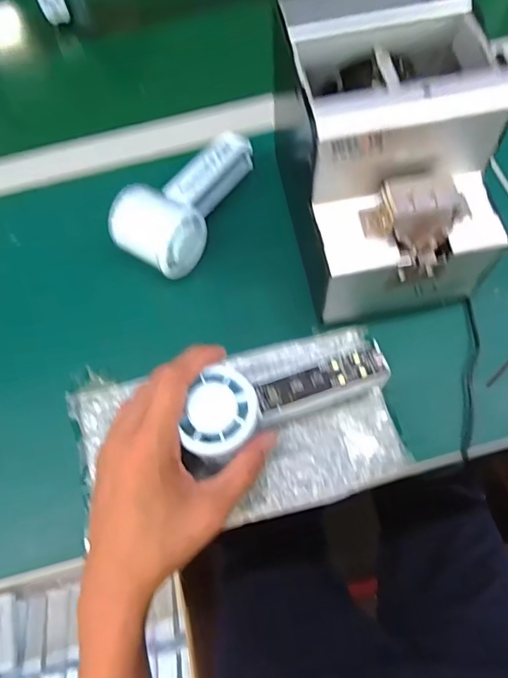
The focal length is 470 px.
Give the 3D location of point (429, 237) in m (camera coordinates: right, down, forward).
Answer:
(0.117, -0.067, 0.316)

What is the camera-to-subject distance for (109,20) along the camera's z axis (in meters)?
1.22

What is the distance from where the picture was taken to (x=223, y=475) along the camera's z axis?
0.29 meters

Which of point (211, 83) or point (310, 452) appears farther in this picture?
point (211, 83)

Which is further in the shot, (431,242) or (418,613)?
(418,613)

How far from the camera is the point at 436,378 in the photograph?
1.386 feet

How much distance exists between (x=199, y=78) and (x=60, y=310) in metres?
1.00

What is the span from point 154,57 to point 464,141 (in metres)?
1.24

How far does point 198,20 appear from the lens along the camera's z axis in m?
1.27

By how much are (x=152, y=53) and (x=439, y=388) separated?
127.5cm

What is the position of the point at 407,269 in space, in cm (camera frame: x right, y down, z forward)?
(10.7, -4.8, 32.8)

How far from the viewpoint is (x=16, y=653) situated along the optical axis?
68.5cm

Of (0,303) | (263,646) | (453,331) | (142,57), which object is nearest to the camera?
(453,331)

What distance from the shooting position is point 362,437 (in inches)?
13.42

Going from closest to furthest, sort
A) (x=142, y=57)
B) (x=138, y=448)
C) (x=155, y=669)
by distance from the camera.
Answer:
1. (x=138, y=448)
2. (x=155, y=669)
3. (x=142, y=57)

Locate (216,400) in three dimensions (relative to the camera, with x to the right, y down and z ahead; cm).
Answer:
(-2.4, 4.0, 30.1)

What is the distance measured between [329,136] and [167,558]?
264mm

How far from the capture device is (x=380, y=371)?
12.80 inches

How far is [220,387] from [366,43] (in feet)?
0.81

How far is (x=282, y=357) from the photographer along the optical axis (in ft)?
1.22

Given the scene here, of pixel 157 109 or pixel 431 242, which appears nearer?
pixel 431 242

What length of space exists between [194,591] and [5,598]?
33.7cm

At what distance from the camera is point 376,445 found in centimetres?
33.8
